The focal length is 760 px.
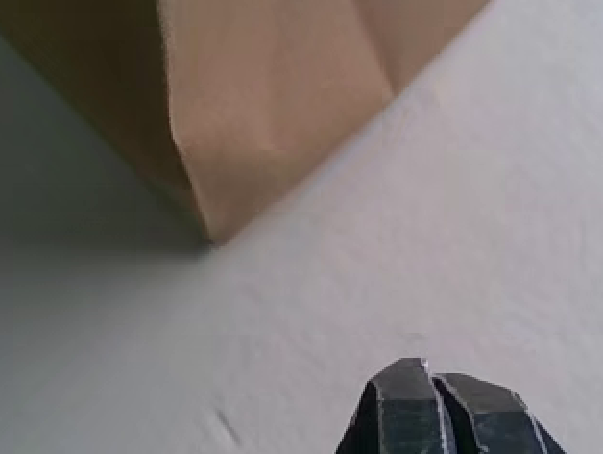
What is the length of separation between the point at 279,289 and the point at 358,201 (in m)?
0.026

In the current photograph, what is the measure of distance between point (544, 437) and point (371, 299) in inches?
3.45

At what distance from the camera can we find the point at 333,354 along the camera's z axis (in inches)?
6.06

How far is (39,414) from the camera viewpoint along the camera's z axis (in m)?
0.150

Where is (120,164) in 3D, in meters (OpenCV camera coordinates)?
(-0.039, -0.013, 0.171)

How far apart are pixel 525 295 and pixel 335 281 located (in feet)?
0.134

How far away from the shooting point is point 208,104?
12.9cm

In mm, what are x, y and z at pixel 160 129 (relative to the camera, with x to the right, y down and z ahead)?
(-23, -16, 130)

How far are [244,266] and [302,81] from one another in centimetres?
4.0

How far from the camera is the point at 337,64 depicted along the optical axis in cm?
15.3

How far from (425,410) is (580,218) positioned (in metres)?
0.105

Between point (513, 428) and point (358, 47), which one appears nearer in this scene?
point (513, 428)

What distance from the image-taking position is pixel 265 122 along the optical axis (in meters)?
0.145

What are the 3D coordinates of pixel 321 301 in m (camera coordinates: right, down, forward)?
(0.004, 0.016, 0.159)

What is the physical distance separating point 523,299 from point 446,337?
0.062 ft

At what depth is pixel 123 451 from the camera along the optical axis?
0.483ft

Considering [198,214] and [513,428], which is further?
[198,214]

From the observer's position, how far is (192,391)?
15.1cm

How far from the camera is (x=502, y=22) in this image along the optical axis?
7.23 inches

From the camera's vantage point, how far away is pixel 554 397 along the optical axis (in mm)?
149
